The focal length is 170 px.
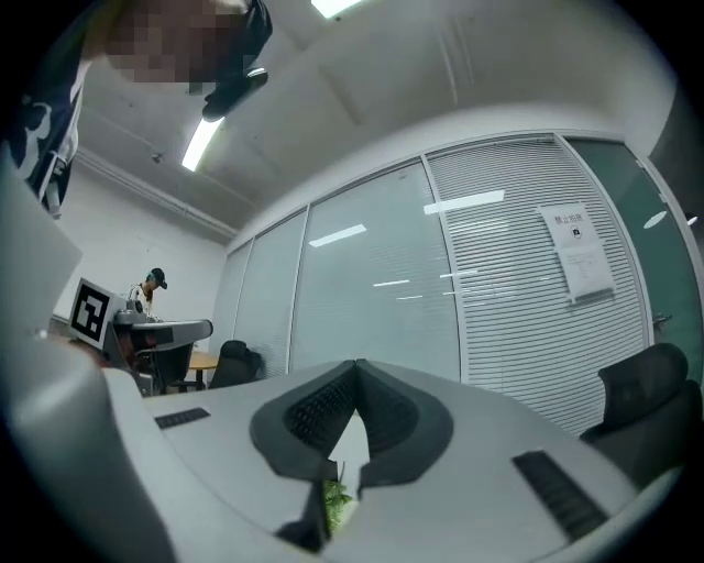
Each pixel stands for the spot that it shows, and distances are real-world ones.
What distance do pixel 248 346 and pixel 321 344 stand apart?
1035 millimetres

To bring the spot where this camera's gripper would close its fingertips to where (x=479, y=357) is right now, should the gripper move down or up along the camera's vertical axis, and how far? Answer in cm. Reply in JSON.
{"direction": "down", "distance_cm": 27.7}

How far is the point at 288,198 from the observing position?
1.905 m

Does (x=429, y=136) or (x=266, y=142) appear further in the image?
(x=266, y=142)

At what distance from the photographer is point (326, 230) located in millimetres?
1312

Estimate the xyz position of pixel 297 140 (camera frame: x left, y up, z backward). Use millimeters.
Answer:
(814, 1986, -1889)

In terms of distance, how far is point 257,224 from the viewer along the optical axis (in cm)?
219.4

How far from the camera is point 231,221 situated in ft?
9.563

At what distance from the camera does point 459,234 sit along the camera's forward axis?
76.3 cm

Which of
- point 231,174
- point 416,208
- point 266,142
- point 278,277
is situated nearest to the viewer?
point 416,208

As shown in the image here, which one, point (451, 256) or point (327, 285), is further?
point (327, 285)

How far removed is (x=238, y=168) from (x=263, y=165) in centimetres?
52.6

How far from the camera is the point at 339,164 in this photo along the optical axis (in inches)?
60.83

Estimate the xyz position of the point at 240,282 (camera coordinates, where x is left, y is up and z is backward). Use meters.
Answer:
(1.541, -0.030, -1.987)

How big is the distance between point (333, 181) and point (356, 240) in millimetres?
809

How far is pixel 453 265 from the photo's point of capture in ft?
2.416

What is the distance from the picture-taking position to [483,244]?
686mm

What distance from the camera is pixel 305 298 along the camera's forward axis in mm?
1205

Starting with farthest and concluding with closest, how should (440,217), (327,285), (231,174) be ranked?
(231,174)
(327,285)
(440,217)

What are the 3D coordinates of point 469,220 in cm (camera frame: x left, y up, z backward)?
(-60.2, 31.3, -75.1)

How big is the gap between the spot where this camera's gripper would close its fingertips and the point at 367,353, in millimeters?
813

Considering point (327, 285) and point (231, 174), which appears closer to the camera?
point (327, 285)

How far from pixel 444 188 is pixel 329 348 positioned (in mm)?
1210

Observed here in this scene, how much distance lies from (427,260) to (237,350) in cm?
167.3

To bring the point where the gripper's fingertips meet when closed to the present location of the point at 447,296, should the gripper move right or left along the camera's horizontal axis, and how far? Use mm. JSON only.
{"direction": "right", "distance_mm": 441}

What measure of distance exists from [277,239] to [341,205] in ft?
2.839

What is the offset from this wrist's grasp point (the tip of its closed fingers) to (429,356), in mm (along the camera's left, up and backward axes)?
(-348, -299, -579)
